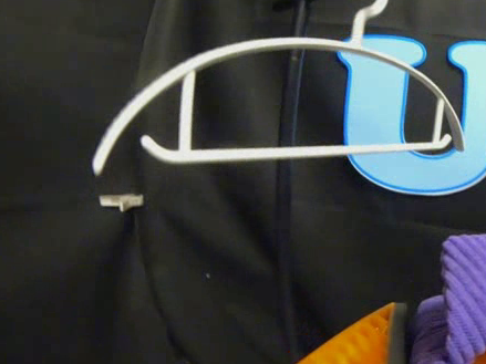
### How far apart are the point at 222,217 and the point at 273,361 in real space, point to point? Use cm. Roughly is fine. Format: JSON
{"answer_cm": 45}

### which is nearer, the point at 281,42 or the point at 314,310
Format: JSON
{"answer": "point at 281,42"}

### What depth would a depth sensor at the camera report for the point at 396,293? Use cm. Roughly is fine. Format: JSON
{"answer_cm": 59}

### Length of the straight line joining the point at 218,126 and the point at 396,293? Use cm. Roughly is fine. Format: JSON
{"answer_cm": 53}

